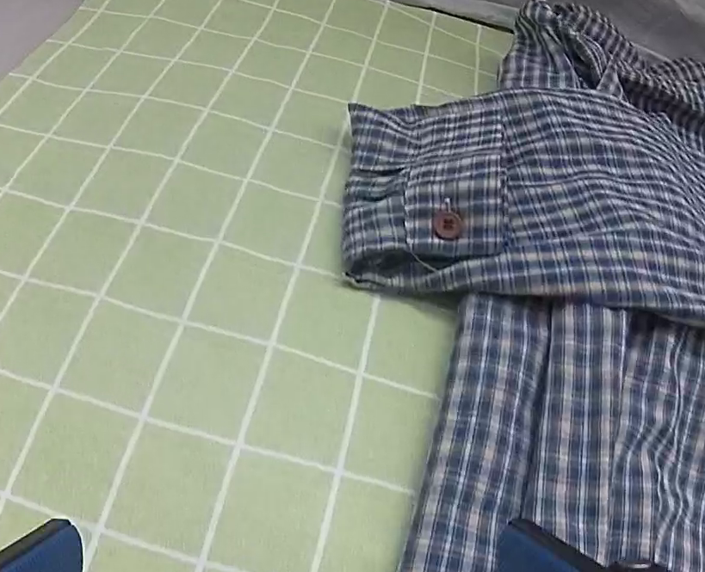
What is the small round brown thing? It is a button on a cuff.
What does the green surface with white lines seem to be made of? Woven fabric
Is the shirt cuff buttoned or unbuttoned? Buttoned
Given 10 cm, is the blue plaid shirt at [637, 351] nearer the camera than that? no
